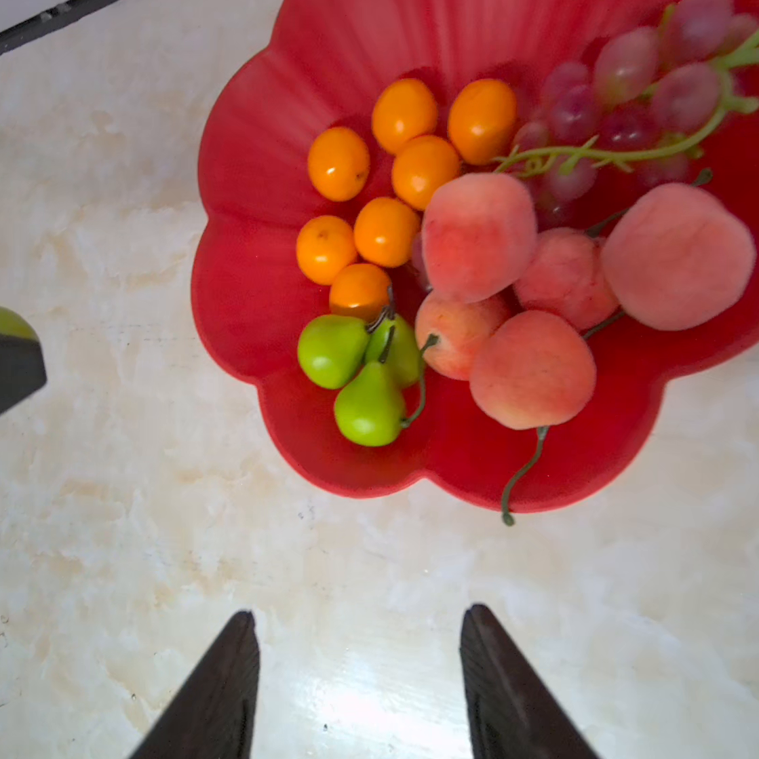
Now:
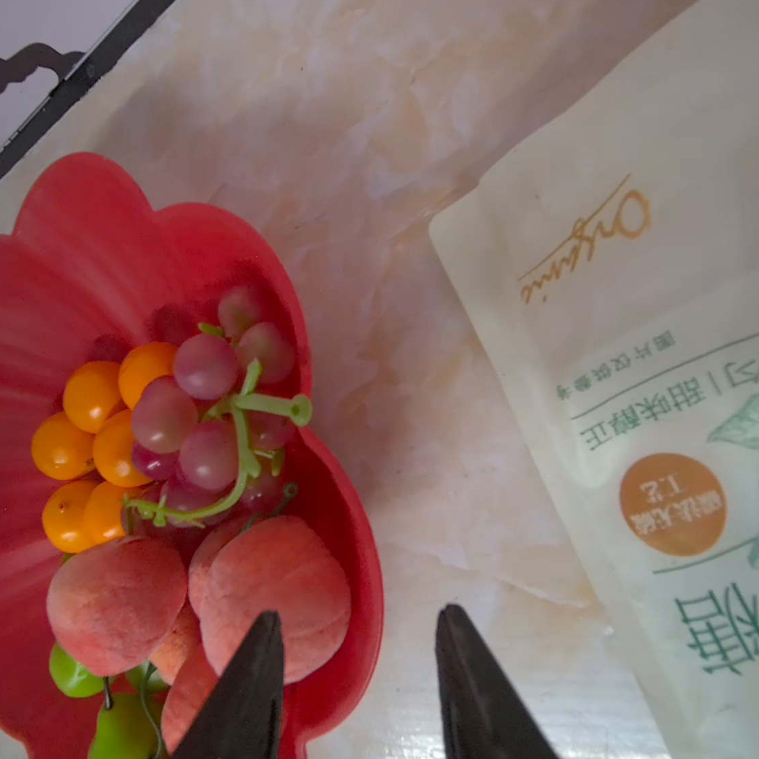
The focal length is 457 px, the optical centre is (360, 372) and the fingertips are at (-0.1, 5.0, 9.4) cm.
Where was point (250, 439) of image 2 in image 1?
[734, 90]
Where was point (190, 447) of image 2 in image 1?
[671, 83]
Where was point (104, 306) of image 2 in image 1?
[443, 38]
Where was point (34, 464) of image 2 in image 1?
[305, 162]
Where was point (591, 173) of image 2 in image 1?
out of view
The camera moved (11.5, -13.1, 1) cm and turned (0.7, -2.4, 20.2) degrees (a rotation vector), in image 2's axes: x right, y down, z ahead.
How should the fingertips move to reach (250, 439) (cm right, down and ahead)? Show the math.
In image 1: (734, 90)
Lens distortion: small
Corrected for the turn = (734, 90) rotated by (-0.7, 2.4, -20.2) degrees = (639, -28)
Shift in y = -28 - 439 = -467 px
Pixels from centre = -28 - 372 = -400 px
Depth = (focal length × move down - pixels from centre × move ahead) / shift = (457 × (-13.1) - (-400) × 1) / (-467) = (-5986.7 - (-400)) / (-467) = -5586.7 / (-467) = 12.0 cm
Right of the camera = (x - centre x) × depth / focal length = (250 - 360) × 12.0 / 457 = -2.9 cm
Down from the camera = (y - centre y) × depth / focal length = (439 - 372) × 12.0 / 457 = 1.8 cm
Offset = (right, down, depth) - fingertips = (-2.9, 1.8, 12.0) - (-0.1, 5.0, 9.4) = (-2.8, -3.2, 2.6) cm
Between the fingers? no
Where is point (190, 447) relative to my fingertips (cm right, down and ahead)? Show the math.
In image 1: (671, 83)
Lens distortion: small
Corrected for the turn = (671, 83) rotated by (-0.7, 2.4, -20.2) degrees = (575, -10)
Shift in y = -10 - 447 = -457 px
Pixels from centre = -10 - 372 = -382 px
Depth = (focal length × move down - pixels from centre × move ahead) / shift = (457 × (-13.1) - (-382) × 1) / (-457) = (-5986.7 - (-382)) / (-457) = -5604.7 / (-457) = 12.3 cm
Right of the camera = (x - centre x) × depth / focal length = (190 - 360) × 12.3 / 457 = -4.6 cm
Down from the camera = (y - centre y) × depth / focal length = (447 - 372) × 12.3 / 457 = 2.0 cm
Offset = (right, down, depth) - fingertips = (-4.6, 2.0, 12.3) - (-0.1, 5.0, 9.4) = (-4.5, -3.0, 2.9) cm
Between the fingers? no
